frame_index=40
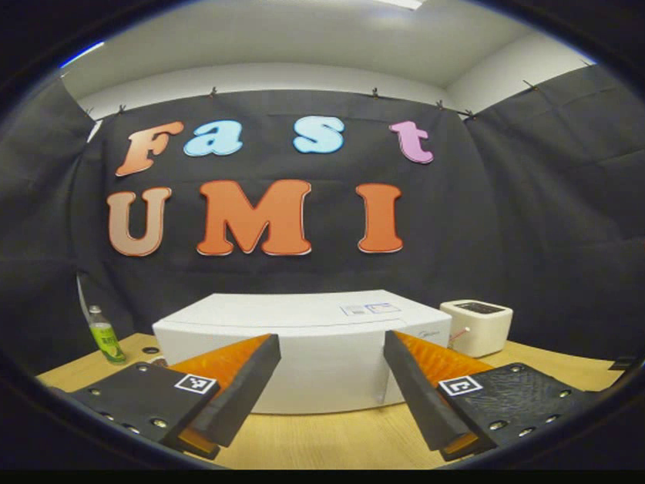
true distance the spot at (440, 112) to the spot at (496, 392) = 95 cm
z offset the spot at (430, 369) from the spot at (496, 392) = 3 cm
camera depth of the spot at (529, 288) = 64 cm
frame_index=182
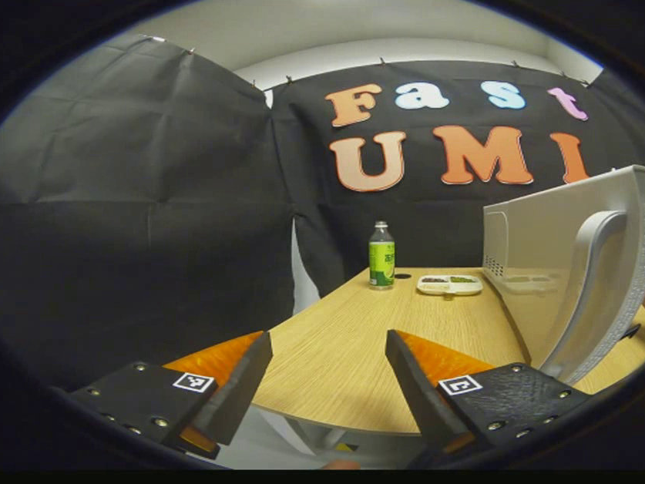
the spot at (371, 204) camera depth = 100 cm
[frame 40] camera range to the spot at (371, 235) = 67 cm
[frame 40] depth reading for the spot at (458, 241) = 68 cm
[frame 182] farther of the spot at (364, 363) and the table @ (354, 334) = the table @ (354, 334)
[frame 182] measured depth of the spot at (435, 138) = 85 cm
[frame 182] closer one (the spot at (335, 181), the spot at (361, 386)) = the spot at (361, 386)
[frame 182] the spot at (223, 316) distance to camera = 79 cm
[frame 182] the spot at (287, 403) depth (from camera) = 19 cm
